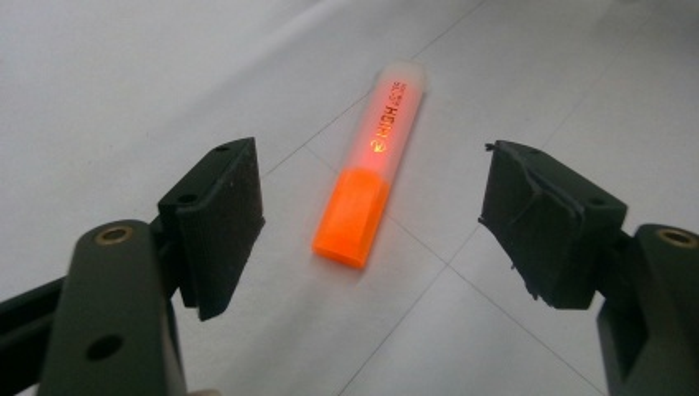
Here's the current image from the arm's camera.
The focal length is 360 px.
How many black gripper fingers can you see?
There are two black gripper fingers in view.
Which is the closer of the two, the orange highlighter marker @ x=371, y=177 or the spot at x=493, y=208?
The spot at x=493, y=208.
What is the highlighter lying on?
It is lying on a whitish surface marked with thin dark lines.
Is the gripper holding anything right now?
No, it's open and empty.
